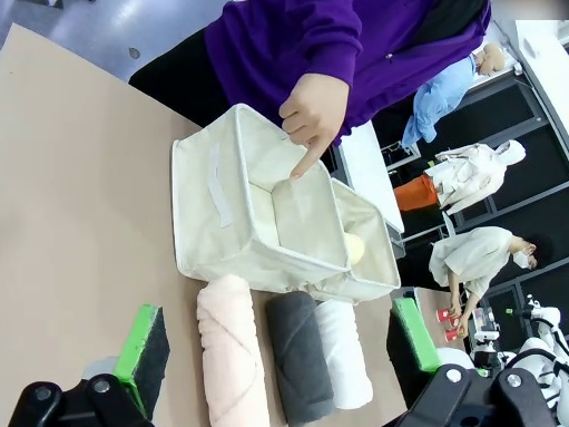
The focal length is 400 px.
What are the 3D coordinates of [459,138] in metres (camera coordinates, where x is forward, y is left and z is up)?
(4.572, -2.143, 0.897)

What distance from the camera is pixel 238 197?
0.500 meters

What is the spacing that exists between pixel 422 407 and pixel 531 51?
515.3cm

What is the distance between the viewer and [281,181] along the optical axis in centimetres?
78.4

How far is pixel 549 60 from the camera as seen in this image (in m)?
3.850

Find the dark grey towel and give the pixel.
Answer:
(300, 358)

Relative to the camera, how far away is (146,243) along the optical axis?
492 mm

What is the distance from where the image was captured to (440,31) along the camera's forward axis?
63.3 centimetres

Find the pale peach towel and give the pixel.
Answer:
[234, 358]

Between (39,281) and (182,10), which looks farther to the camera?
(182,10)

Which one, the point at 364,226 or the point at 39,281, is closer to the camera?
the point at 39,281

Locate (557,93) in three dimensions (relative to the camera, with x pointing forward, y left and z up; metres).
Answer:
(3.767, -3.160, 1.352)

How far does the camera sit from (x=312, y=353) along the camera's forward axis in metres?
0.602

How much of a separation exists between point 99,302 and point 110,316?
20mm

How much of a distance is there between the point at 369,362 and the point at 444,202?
250.9 cm

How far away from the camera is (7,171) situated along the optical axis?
0.351 meters

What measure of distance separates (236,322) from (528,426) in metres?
0.436

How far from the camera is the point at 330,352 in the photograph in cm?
72.8

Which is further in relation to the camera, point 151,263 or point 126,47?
point 126,47
